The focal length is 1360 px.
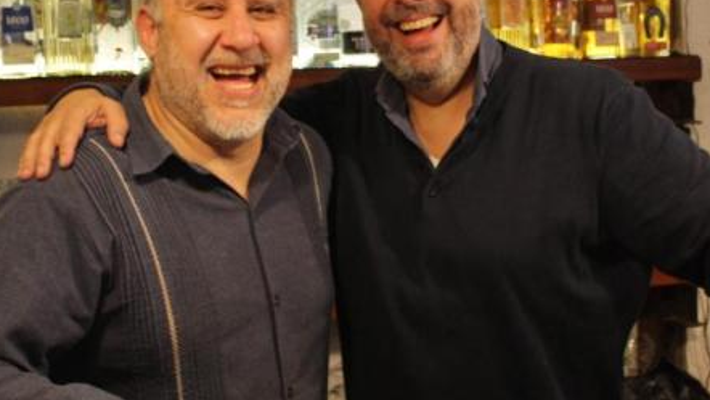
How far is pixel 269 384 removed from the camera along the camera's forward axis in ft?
5.63

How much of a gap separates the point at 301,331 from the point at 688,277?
1.91 ft

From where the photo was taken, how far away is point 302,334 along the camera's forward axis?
1.76 m

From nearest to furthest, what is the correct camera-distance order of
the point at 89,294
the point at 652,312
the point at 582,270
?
the point at 89,294 < the point at 582,270 < the point at 652,312

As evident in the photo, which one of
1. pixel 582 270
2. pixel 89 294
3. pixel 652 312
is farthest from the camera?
pixel 652 312

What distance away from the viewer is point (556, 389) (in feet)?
6.19

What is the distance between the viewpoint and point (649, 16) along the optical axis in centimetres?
324

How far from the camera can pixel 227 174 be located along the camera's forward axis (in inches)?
70.0

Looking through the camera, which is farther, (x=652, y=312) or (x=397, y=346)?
(x=652, y=312)

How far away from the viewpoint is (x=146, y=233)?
1.67m

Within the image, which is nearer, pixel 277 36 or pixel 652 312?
pixel 277 36

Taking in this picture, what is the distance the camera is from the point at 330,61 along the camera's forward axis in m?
2.90

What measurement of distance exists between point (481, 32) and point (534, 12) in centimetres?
114

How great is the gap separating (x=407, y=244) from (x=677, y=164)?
0.40 meters

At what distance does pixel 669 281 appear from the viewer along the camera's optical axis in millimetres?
3112

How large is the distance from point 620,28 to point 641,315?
692 mm

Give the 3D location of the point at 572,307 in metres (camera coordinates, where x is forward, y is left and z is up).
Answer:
(1.92, -0.30, -0.15)

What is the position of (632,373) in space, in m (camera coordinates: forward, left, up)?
(3.31, -0.66, -0.41)

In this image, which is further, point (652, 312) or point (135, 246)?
point (652, 312)

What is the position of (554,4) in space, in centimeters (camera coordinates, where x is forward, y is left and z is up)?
(311, -46, 45)

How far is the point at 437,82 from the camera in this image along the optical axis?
197 centimetres

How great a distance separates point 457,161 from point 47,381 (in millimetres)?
705

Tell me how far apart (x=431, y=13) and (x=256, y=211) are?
1.37 ft
